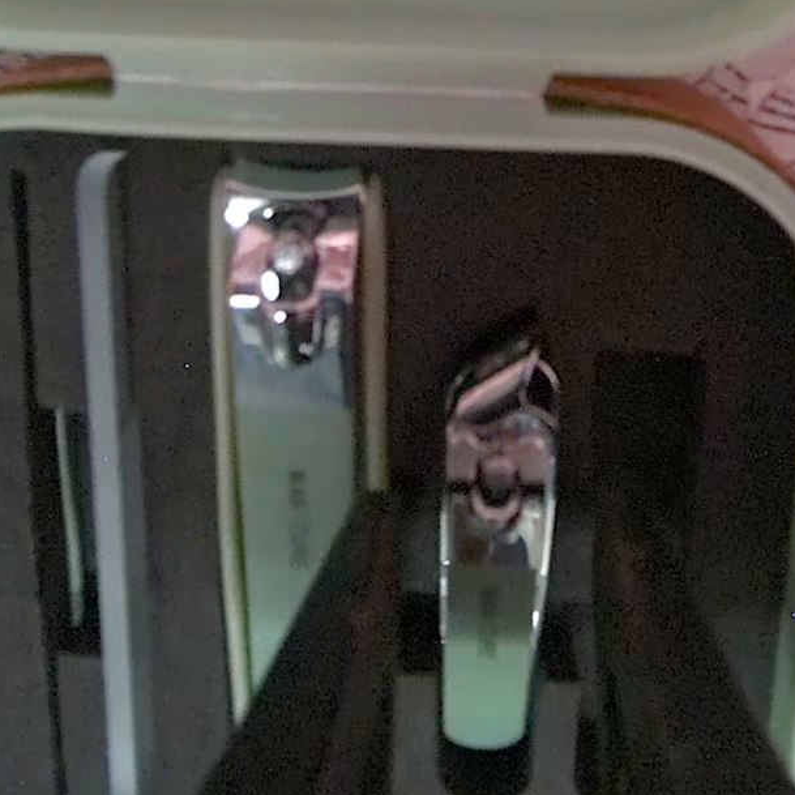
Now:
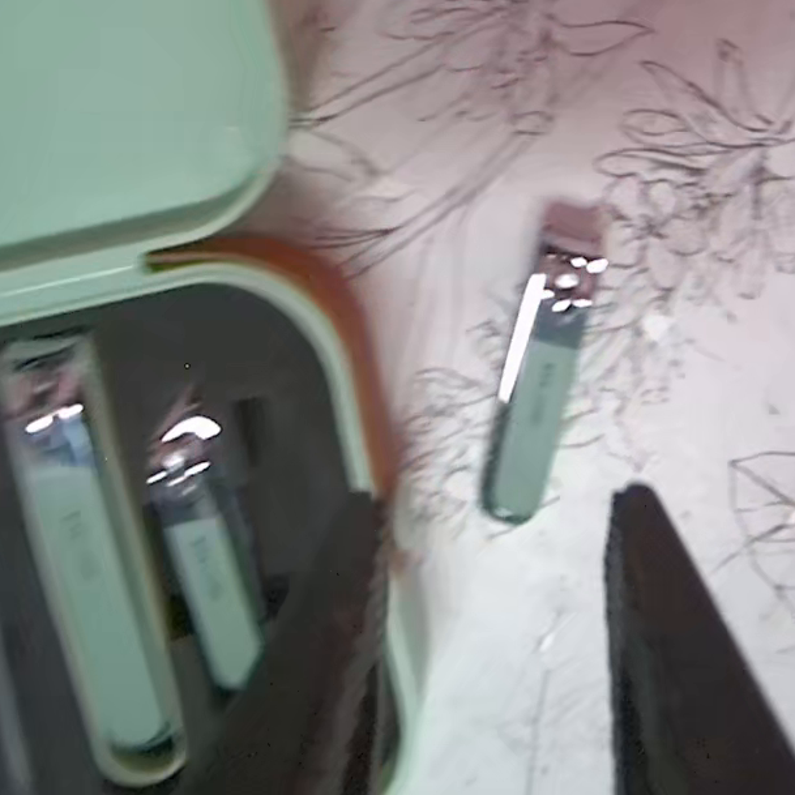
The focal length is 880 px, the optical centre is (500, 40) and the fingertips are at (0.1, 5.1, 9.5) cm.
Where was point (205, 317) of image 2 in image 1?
[613, 209]
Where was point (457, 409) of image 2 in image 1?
out of view
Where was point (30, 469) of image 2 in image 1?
[244, 384]
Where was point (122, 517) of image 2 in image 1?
[369, 489]
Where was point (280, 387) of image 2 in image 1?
[722, 352]
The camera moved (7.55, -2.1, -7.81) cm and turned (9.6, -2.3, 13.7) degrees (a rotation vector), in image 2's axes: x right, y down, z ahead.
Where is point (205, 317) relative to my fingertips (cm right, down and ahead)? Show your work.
Same point in image 1: (613, 209)
Lens distortion: small
With the camera's turn undone = (613, 209) rotated by (-9.6, 2.3, -13.7) degrees = (712, 330)
Disparity in x = 712 - 205 = 507 px
Pixels from centre = 712 - 500 = 212 px
Depth = (focal length * move right - pixels from centre * move ahead) / disparity = (880 * 7.55 - 212 * (-7.81)) / 507 = (6644 - (-1655.72)) / 507 = 8299.72 / 507 = 16.4 cm
Right of the camera ~ -5.5 cm
Down from the camera ~ 4.8 cm
Offset = (right, down, depth) - fingertips = (-5.5, 4.8, 16.4) - (0.1, 5.1, 9.5) = (-5.6, -0.3, 6.9) cm
Would closing now pinch that exact spot? no
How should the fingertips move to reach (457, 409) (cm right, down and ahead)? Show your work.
Same point in image 1: out of view, so can't triangulate
Depth ~ 17.9 cm
Right of the camera ~ -0.9 cm
Down from the camera ~ 7.0 cm
Offset = (right, down, depth) - fingertips = (-0.9, 7.0, 17.9) - (0.1, 5.1, 9.5) = (-1.0, 1.9, 8.4) cm
Would closing now pinch that exact spot? no
